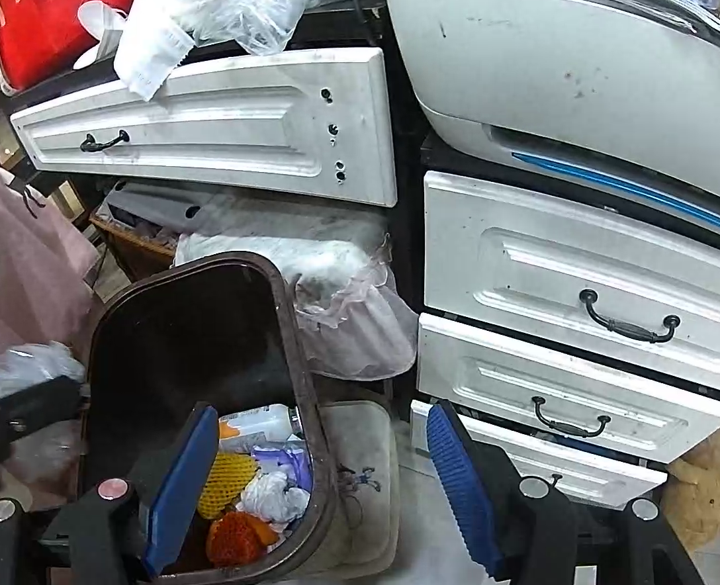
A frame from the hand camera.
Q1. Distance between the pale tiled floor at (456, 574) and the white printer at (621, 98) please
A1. My estimate is 29.2 inches.

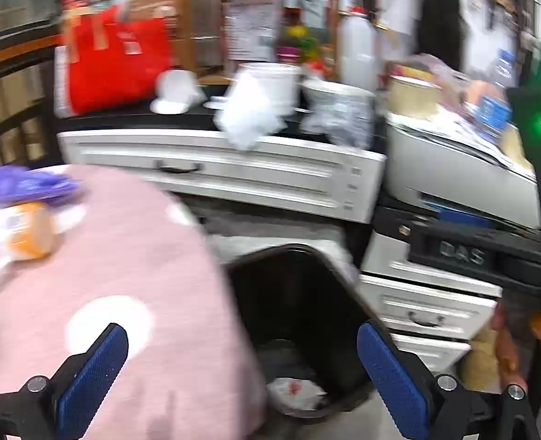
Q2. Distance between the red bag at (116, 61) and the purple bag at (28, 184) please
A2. My estimate is 14.4 inches.

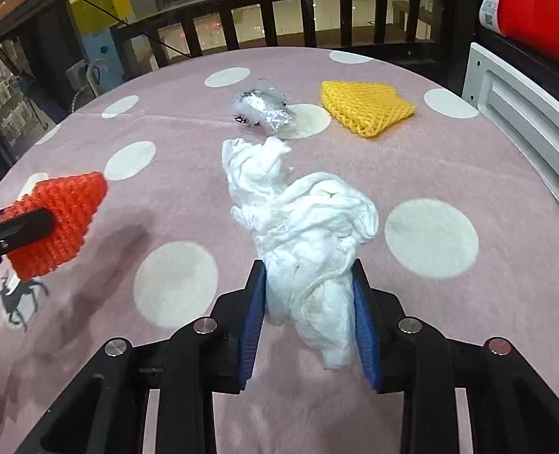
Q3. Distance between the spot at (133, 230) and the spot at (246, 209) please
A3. My estimate is 6.4 inches.

